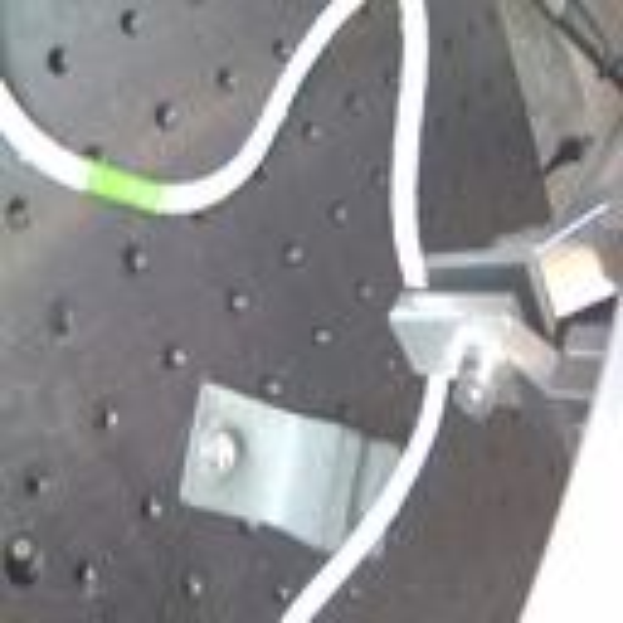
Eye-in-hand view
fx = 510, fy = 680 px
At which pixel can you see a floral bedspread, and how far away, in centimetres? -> Floral bedspread not visible
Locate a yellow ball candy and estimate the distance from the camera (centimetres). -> Can't see any yellow ball candy
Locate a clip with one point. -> (294,464)
